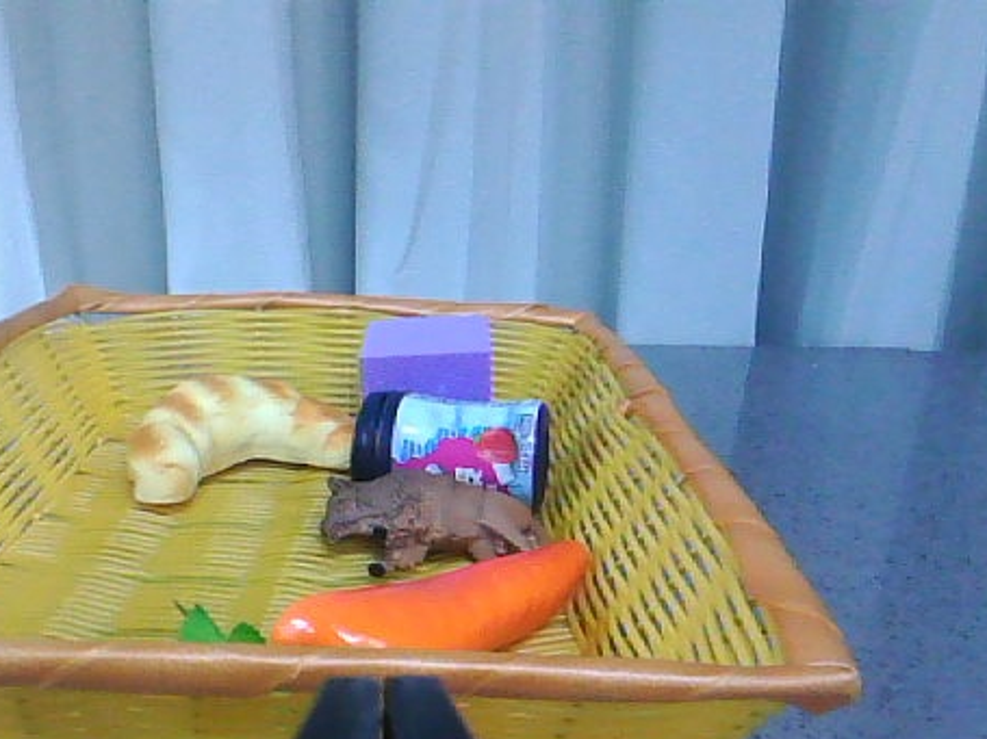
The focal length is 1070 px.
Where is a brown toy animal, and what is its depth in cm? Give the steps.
Position in the image: (417, 510)
Edge pixels: (322, 530), (526, 506)
Span in the image = √((526 − 322)² + (530 − 506)²) = 205 px
True span ≈ 7.9 cm
Depth = focal length × true span / span in the image = 1070 × 7.9 / 205 = 41.2 cm
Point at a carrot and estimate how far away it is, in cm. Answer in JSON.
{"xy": [489, 605], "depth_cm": 32.3}
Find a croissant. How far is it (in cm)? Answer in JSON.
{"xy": [215, 423], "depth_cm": 47.1}
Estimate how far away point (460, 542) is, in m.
0.40
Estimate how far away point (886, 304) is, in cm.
70.5
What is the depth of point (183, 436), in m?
0.46
